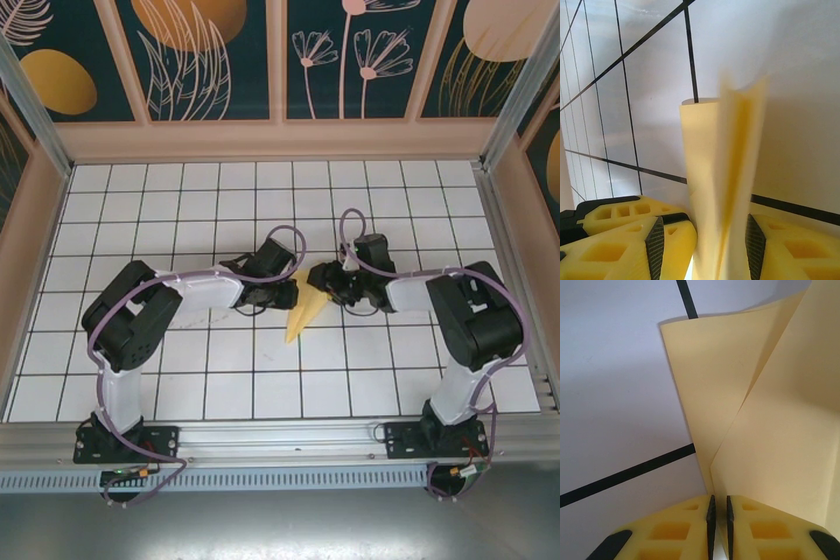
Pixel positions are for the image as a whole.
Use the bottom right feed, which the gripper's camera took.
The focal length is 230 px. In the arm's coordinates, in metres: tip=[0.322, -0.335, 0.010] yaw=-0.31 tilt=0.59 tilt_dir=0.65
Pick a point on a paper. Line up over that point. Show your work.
Paper: pixel (782, 408)
Spot straight below the gripper: (720, 505)
Offset right in the image ≈ 0.028 m
Offset up in the image ≈ 0.040 m
Image right, in the arm's axes = (cos(yaw), sin(yaw)) = (cos(-0.31), sin(-0.31)) = (0.952, -0.305)
Image up, in the arm's axes = (-sin(yaw), cos(yaw)) = (0.305, 0.952)
Move = offset right × image right + offset up × image up = 0.028 × (0.952, -0.305) + 0.040 × (0.305, 0.952) = (0.039, 0.030) m
New position = tip + move = (0.322, -0.335) + (0.039, 0.030) = (0.361, -0.305) m
Distance to move = √(0.039² + 0.030²) = 0.049 m
Already lined up (within 0.02 m)? 0.049 ≥ 0.02, so no
